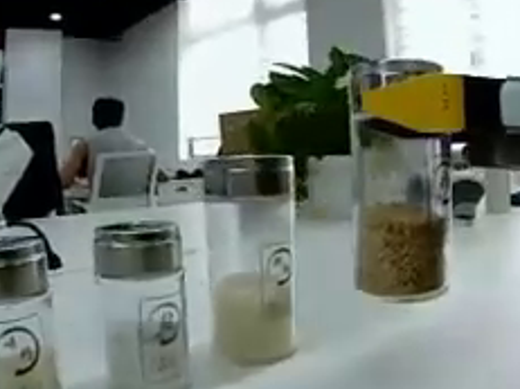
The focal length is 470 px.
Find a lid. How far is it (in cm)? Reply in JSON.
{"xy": [131, 250], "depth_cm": 21.4}
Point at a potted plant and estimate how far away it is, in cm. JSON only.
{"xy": [300, 118], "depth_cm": 94.0}
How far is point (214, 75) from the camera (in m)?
3.946
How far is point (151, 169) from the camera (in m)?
2.835
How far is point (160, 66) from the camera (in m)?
4.572
